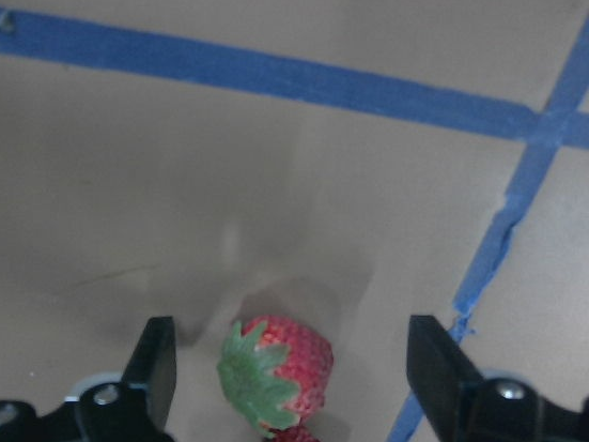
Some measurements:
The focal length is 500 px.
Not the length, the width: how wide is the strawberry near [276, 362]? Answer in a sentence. To fit around the strawberry near [276, 362], the fingers should spread 3.0 cm.
